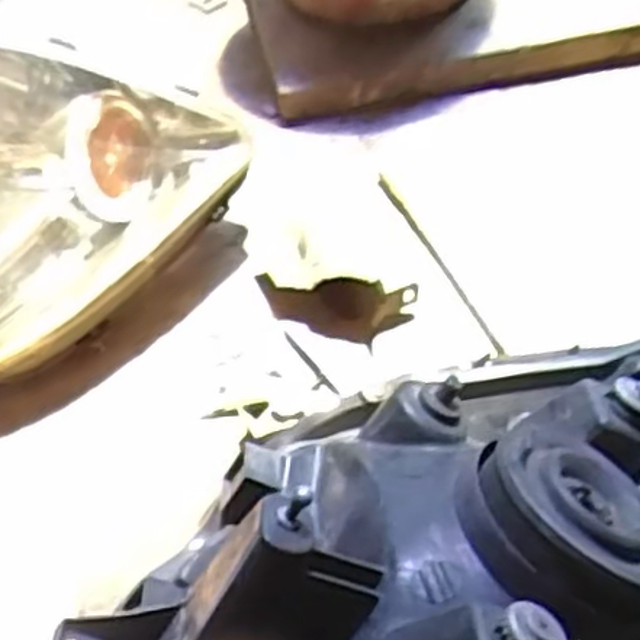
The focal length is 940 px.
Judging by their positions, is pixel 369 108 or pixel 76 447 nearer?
pixel 76 447

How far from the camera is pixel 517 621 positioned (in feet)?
1.01

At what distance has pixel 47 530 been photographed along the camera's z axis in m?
0.63

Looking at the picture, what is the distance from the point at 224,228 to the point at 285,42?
290mm

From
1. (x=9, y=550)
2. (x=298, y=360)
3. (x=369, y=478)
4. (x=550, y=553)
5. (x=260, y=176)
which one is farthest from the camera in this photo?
(x=260, y=176)

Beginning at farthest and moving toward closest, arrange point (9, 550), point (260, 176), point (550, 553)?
point (260, 176), point (9, 550), point (550, 553)

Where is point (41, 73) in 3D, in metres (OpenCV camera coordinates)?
(-0.195, -0.173, 0.652)

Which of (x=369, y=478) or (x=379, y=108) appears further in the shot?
(x=379, y=108)

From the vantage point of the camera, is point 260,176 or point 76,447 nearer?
point 76,447

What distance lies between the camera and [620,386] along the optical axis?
43.5 centimetres

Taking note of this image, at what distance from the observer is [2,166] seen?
2.227ft

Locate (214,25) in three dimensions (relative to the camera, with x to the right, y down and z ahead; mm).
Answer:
(-124, -343, 1094)

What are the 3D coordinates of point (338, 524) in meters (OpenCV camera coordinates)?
(0.008, 0.090, 0.410)

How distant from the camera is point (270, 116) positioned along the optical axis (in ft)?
2.95

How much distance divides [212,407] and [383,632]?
0.34 meters

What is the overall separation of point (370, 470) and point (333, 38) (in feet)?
2.15

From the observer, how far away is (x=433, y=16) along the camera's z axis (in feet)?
3.16

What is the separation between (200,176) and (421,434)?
14.19 inches

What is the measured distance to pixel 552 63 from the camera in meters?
0.94

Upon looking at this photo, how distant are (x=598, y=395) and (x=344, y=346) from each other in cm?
30.3

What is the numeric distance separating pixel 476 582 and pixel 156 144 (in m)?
0.44

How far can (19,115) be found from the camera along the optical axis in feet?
2.17

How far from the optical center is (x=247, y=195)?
34.97 inches
